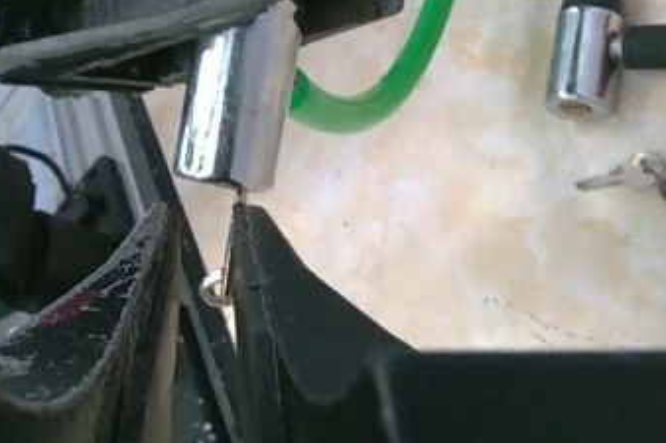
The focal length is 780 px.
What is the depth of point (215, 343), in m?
0.42
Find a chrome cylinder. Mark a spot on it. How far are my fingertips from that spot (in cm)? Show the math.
Where the fingertips would meet: pixel (210, 217), depth ≈ 14.9 cm
Chrome cylinder: pixel (235, 103), depth ≈ 15.3 cm
Ahead = object depth - fingertip depth = 15.3 - 14.9 = 0.4 cm
Right of the fingertips ≈ 0.5 cm
Down from the fingertips ≈ -2.2 cm
Total distance = sqrt(ahead^2 + right^2 + down^2) = sqrt(0.4^2 + 0.5^2 + (-2.2)^2) = 2.3 cm
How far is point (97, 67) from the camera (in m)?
0.20
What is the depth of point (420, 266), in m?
0.34
